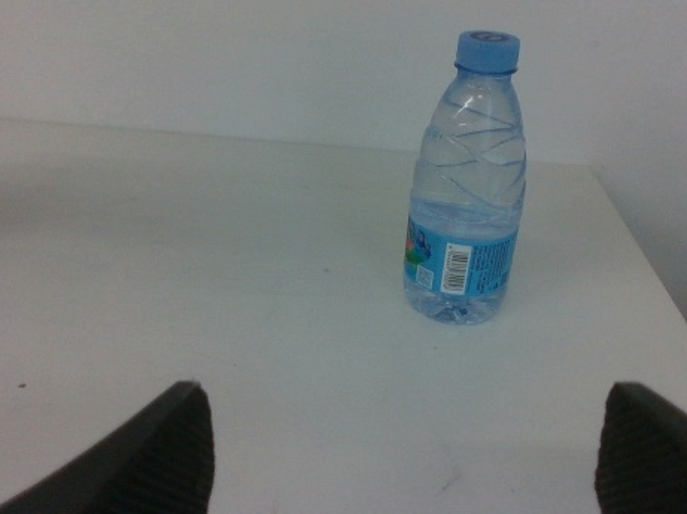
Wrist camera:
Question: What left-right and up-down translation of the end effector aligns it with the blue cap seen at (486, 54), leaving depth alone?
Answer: The offset is 5 centimetres right and 4 centimetres up.

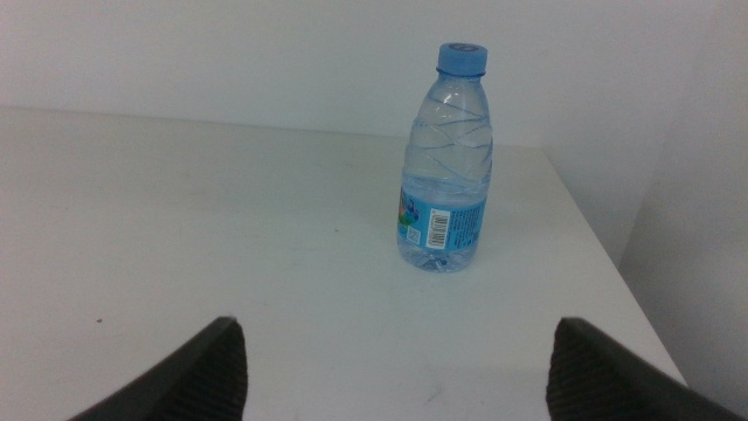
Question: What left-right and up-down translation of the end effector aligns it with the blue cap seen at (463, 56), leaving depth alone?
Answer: The offset is 5 centimetres right and 4 centimetres up.

